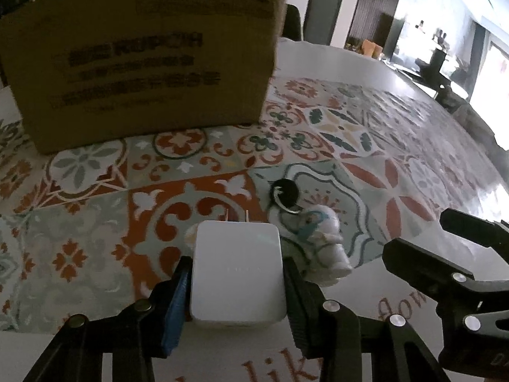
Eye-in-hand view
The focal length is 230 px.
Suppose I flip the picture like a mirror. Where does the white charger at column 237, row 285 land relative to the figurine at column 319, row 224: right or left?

right

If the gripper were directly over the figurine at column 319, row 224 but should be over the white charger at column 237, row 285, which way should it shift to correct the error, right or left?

left

